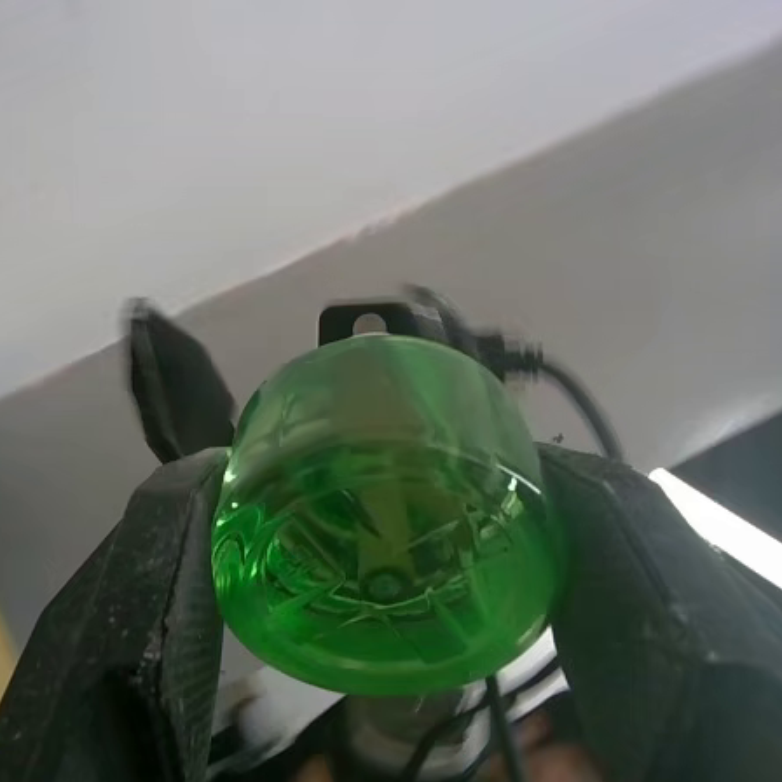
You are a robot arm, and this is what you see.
the depth at the liquid bottle? -> The depth at the liquid bottle is 79 mm.
For a two-finger grasp, how wide is the liquid bottle? -> To grasp the liquid bottle, the gripper must open about 39 mm.
